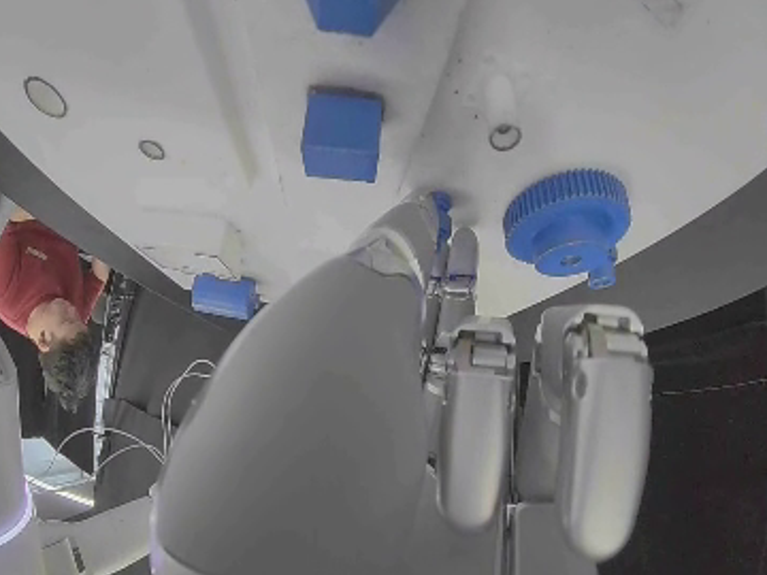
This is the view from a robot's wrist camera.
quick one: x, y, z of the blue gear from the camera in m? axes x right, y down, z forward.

(0.091, -0.022, 0.099)

